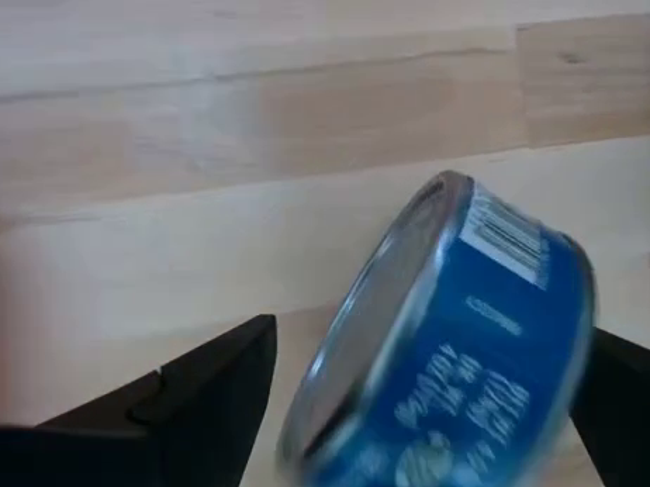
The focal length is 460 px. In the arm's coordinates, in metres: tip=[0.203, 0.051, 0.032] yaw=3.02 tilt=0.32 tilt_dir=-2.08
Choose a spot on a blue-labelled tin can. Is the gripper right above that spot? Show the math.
Blue-labelled tin can: pixel (449, 358)
Where the gripper would land: (415, 333)
Offset right in the picture: about -0.002 m
Offset up in the picture: about 0.004 m
Picture right, in the arm's axes = (cos(yaw), sin(yaw)) = (cos(3.02), sin(3.02)) = (-0.993, 0.121)
Picture up, in the arm's axes = (-sin(yaw), cos(yaw)) = (-0.121, -0.993)
Move = offset right * picture right + offset up * picture up = -0.002 * (-0.993, 0.121) + 0.004 * (-0.121, -0.993) = (0.002, -0.004) m
Goal = tip + move = (0.203, 0.051) + (0.002, -0.004) = (0.205, 0.047) m
Length of the move = sqrt(0.002^2 + (-0.004)^2) = 0.004 m
Lined up (within 0.02 m)? 0.004 < 0.02, so yes
